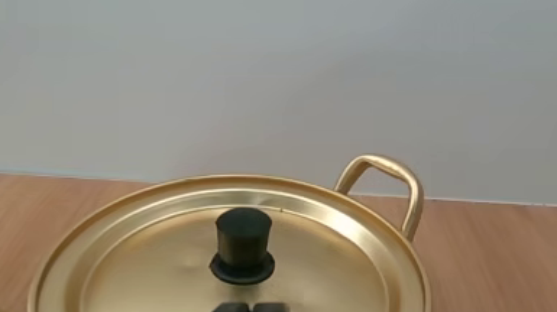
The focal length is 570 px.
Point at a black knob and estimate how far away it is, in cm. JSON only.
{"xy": [245, 244], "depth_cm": 22.5}
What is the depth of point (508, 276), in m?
0.37
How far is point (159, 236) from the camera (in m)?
0.27
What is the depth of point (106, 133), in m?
0.42
